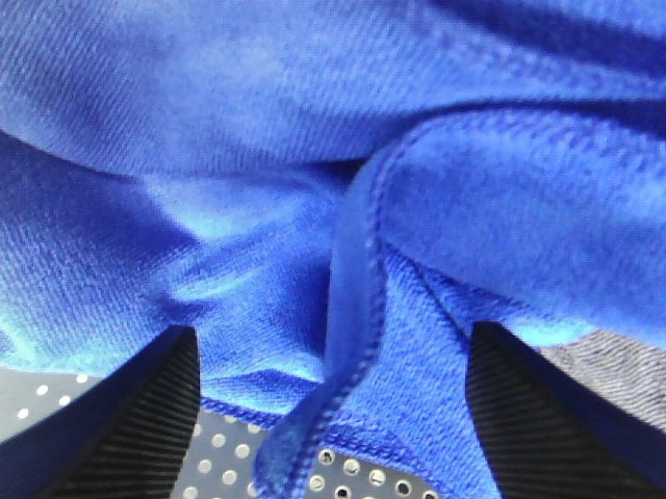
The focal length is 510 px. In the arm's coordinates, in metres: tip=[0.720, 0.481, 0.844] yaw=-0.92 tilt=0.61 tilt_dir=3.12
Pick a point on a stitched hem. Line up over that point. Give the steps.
Stitched hem: at (354, 301)
Spot straight below the gripper: (330, 361)
Gap right in the picture ≈ 0.004 m
Gap up in the picture ≈ 0.025 m
Picture right, in the arm's axes = (cos(yaw), sin(yaw)) = (cos(-0.92), sin(-0.92)) = (0.606, -0.796)
Picture up, in the arm's axes = (-sin(yaw), cos(yaw)) = (0.796, 0.606)
Move = gap right · picture right + gap up · picture up = 0.004 · (0.606, -0.796) + 0.025 · (0.796, 0.606) = (0.022, 0.012) m
Target = tip + move = (0.720, 0.481) + (0.022, 0.012) = (0.742, 0.493) m
Distance to move = √(0.022² + 0.012²) = 0.025 m
Lined up before the move (within 0.02 m)? 0.025 ≥ 0.02, so no
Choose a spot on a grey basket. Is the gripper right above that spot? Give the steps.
Grey basket: at (375, 469)
Spot straight below the gripper: (330, 361)
Gap right in the picture ≈ 0.014 m
Gap up in the picture ≈ -0.097 m
Picture right, in the arm's axes = (cos(yaw), sin(yaw)) = (cos(-0.92), sin(-0.92)) = (0.606, -0.796)
Picture up, in the arm's axes = (-sin(yaw), cos(yaw)) = (0.796, 0.606)
Move = gap right · picture right + gap up · picture up = 0.014 · (0.606, -0.796) + (-0.097) · (0.796, 0.606) = (-0.069, -0.070) m
Target = tip + move = (0.720, 0.481) + (-0.069, -0.070) = (0.651, 0.411) m
Distance to move = √((-0.069)² + (-0.070)²) = 0.098 m
Lined up (within 0.02 m)? 0.098 ≥ 0.02, so no
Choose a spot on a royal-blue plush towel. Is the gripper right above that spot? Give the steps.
Royal-blue plush towel: at (313, 156)
Spot straight below the gripper: (330, 361)
Gap right in the picture ≈ -0.013 m
Gap up in the picture ≈ 0.042 m
Picture right, in the arm's axes = (cos(yaw), sin(yaw)) = (cos(-0.92), sin(-0.92)) = (0.606, -0.796)
Picture up, in the arm's axes = (-sin(yaw), cos(yaw)) = (0.796, 0.606)
Move = gap right · picture right + gap up · picture up = -0.013 · (0.606, -0.796) + 0.042 · (0.796, 0.606) = (0.026, 0.036) m
Target = tip + move = (0.720, 0.481) + (0.026, 0.036) = (0.746, 0.517) m
Distance to move = √(0.026² + 0.036²) = 0.044 m
Lined up (within 0.02 m)? 0.044 ≥ 0.02, so no
